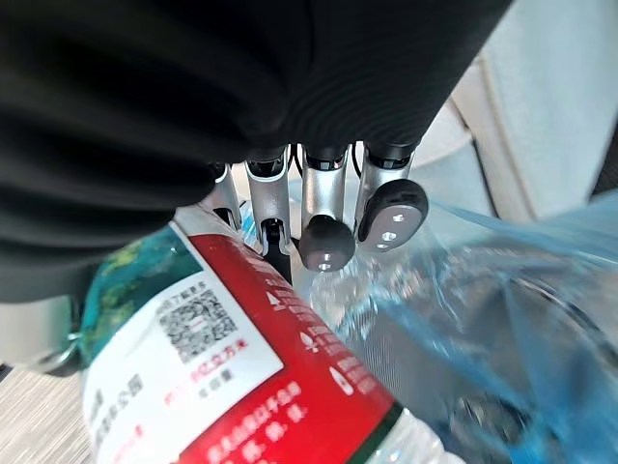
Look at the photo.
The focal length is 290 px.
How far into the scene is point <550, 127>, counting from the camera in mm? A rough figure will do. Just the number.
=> 320
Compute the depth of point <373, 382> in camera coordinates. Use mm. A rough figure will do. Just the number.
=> 64
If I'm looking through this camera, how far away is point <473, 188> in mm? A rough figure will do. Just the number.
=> 303
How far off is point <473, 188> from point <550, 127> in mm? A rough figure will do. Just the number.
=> 123
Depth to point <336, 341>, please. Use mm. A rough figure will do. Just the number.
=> 68
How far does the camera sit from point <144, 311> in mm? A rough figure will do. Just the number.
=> 67
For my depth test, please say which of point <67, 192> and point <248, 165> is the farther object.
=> point <248, 165>
